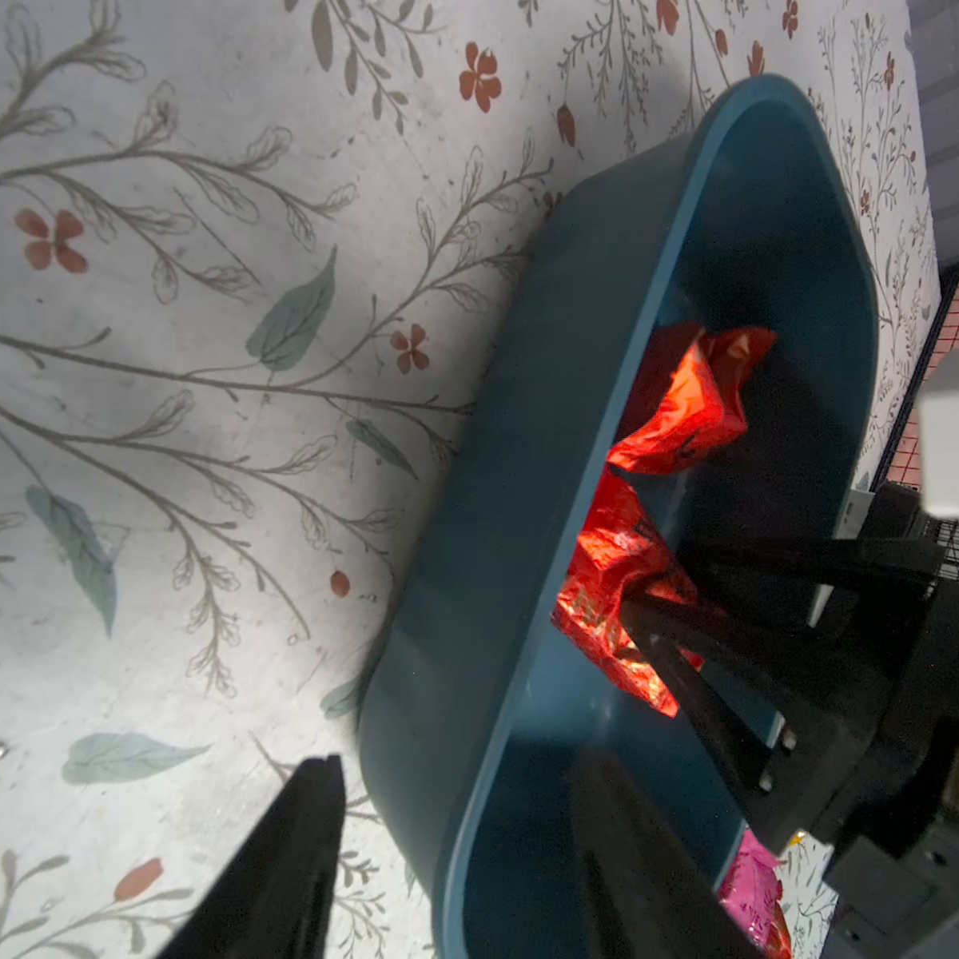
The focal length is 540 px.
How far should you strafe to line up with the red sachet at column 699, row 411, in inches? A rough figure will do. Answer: 4 inches to the right
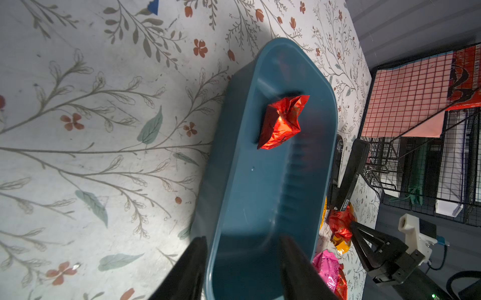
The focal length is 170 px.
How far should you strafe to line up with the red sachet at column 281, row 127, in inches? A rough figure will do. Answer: 2 inches to the right
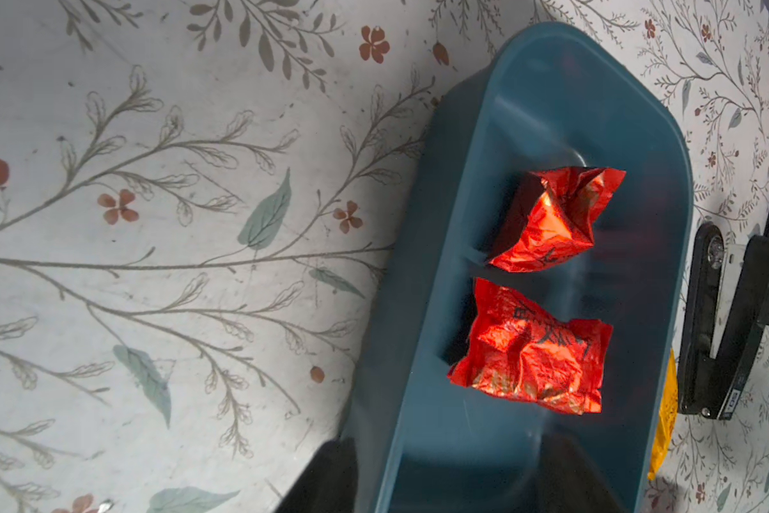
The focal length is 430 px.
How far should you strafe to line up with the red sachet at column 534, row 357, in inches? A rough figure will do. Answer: 2 inches to the right
